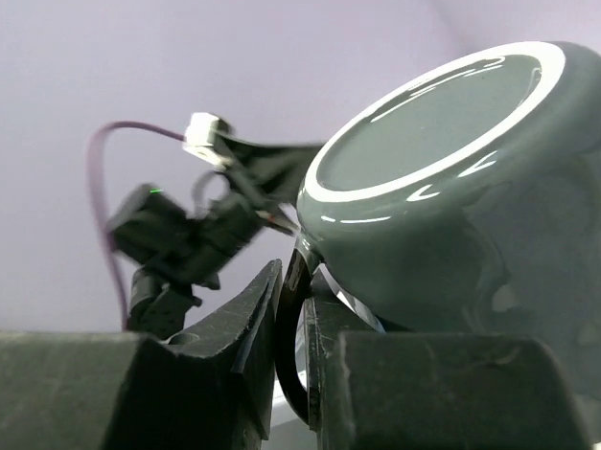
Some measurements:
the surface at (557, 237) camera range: 0.095 metres
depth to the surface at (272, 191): 0.338 metres
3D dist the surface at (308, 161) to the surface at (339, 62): 0.518 metres
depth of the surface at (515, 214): 0.091 metres
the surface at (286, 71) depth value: 0.718 metres
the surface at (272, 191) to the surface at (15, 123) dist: 0.461 metres
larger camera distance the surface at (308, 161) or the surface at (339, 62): The surface at (339, 62)
